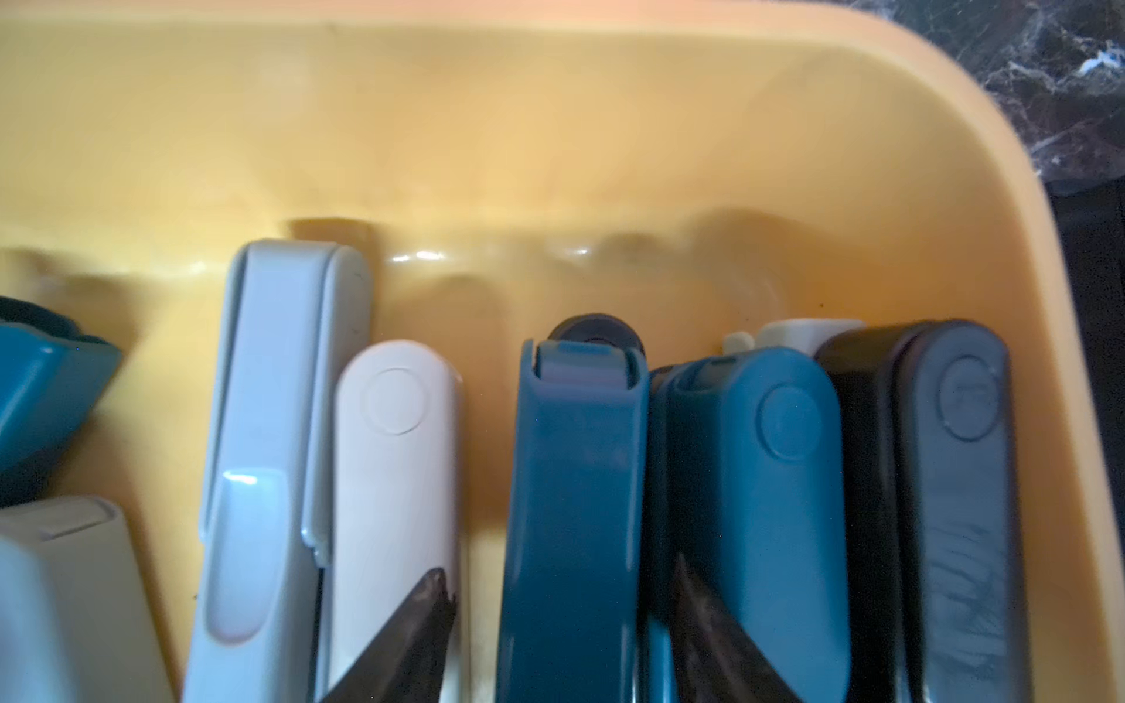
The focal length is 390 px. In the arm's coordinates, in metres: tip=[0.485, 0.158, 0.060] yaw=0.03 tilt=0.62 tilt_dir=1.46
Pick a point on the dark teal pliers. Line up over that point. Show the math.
Dark teal pliers: pixel (572, 485)
Going straight down, the gripper lands at: (559, 586)
Error right in the picture ≈ 0.001 m
Error up in the picture ≈ 0.025 m
Picture right, in the arm's axes = (cos(yaw), sin(yaw)) = (cos(0.03), sin(0.03)) = (1.000, 0.030)
Picture up, in the arm's axes = (-sin(yaw), cos(yaw)) = (-0.030, 1.000)
Move = error right × picture right + error up × picture up = 0.001 × (1.000, 0.030) + 0.025 × (-0.030, 1.000) = (0.000, 0.025) m
Goal = tip + move = (0.485, 0.158) + (0.000, 0.025) = (0.485, 0.183) m
Length of the move = √(0.000² + 0.025²) = 0.025 m
Lined up before the move (within 0.02 m)? 0.025 ≥ 0.02, so no
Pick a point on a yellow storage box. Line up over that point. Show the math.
Yellow storage box: pixel (547, 120)
Going straight down, the gripper lands at: (559, 586)
Error right in the picture ≈ -0.005 m
Error up in the picture ≈ 0.099 m
Picture right, in the arm's axes = (cos(yaw), sin(yaw)) = (cos(0.03), sin(0.03)) = (1.000, 0.030)
Picture up, in the arm's axes = (-sin(yaw), cos(yaw)) = (-0.030, 1.000)
Move = error right × picture right + error up × picture up = -0.005 × (1.000, 0.030) + 0.099 × (-0.030, 1.000) = (-0.008, 0.099) m
Goal = tip + move = (0.485, 0.158) + (-0.008, 0.099) = (0.477, 0.257) m
Length of the move = √((-0.008)² + 0.099²) = 0.099 m
Lined up before the move (within 0.02 m)? 0.099 ≥ 0.02, so no
